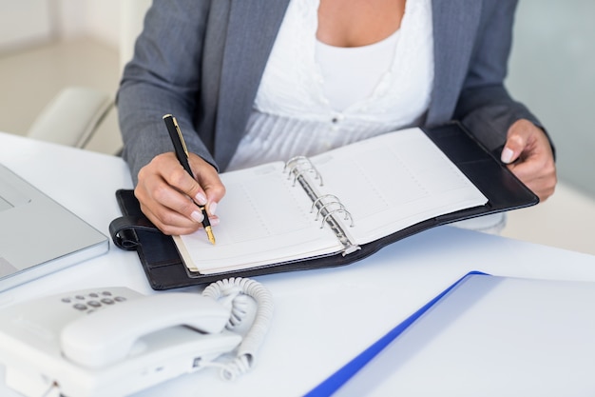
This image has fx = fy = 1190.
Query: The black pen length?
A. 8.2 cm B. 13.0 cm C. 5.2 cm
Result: B. 13.0 cm
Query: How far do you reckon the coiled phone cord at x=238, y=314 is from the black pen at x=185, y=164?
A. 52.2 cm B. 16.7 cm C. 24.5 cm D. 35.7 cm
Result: B. 16.7 cm
